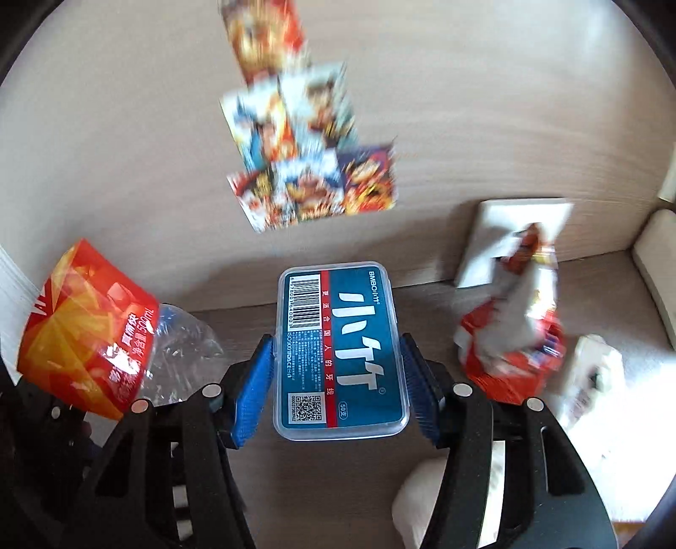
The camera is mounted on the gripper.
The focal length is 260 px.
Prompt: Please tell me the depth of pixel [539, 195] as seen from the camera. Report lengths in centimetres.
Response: Maybe 14.3 centimetres.

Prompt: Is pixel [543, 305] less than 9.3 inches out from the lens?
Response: Yep.

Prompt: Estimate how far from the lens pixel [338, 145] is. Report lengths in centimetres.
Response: 12.2 centimetres.

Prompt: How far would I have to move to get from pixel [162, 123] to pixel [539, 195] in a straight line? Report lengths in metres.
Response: Approximately 0.248 metres.

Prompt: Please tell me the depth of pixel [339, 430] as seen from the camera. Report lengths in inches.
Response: That's 3.5 inches.

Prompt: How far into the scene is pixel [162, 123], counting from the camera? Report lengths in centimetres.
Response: Depth: 9.5 centimetres.

